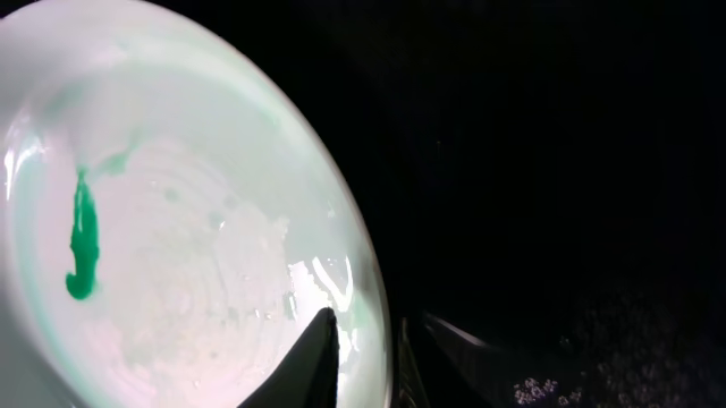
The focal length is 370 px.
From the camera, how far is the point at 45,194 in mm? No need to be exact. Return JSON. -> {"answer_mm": 150}
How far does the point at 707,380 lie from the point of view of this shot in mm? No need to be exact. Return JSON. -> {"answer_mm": 87}
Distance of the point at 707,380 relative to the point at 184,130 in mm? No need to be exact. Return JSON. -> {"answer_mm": 160}
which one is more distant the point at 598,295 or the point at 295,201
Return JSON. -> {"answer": "point at 295,201"}
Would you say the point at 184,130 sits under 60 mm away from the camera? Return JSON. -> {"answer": false}
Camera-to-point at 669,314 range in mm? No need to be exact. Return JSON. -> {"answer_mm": 87}
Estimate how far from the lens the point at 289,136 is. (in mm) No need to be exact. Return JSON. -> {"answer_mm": 110}
